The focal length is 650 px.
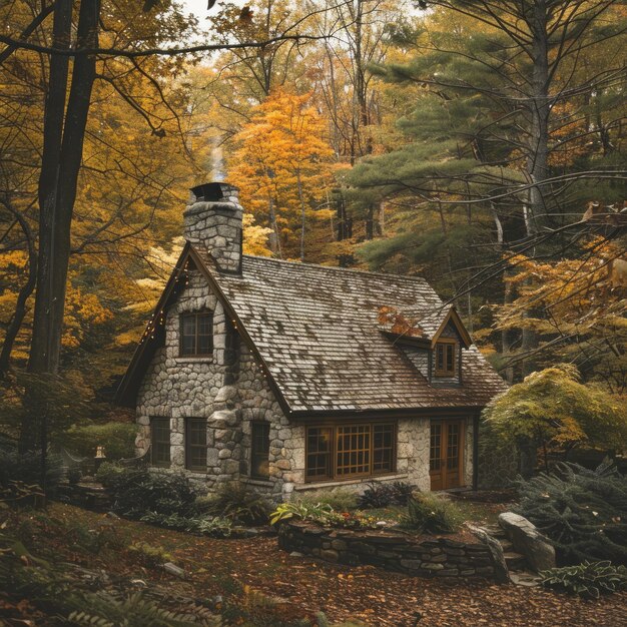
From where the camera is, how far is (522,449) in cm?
1714

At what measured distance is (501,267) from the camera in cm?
453

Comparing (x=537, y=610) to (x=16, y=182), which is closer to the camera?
(x=537, y=610)

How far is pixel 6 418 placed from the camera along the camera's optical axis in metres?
8.56

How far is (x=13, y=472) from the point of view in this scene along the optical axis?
30.1ft

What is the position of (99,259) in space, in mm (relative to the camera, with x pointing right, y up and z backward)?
(-5066, 1269, -15422)

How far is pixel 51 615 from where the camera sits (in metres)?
4.80

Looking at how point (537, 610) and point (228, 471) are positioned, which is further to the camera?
point (228, 471)

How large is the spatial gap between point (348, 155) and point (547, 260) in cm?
1759

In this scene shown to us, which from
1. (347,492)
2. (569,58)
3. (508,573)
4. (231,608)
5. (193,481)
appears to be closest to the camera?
(231,608)

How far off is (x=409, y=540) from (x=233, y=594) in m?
3.48

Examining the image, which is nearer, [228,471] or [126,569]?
[126,569]

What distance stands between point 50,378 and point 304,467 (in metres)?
6.65

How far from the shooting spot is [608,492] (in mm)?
11164

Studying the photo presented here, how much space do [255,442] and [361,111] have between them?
70.2ft

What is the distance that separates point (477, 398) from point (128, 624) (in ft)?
46.2

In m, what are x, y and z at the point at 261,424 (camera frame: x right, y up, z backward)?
(-1.16, -2.48, -14.59)

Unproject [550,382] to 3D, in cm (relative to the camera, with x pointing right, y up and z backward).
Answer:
(529, -153, -1453)

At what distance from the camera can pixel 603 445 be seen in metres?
14.2

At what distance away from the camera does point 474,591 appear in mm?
9570

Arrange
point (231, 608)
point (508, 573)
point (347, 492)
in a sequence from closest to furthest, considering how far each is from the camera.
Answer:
point (231, 608) → point (508, 573) → point (347, 492)

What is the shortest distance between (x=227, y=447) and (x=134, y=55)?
980cm

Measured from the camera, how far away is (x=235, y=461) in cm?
1472
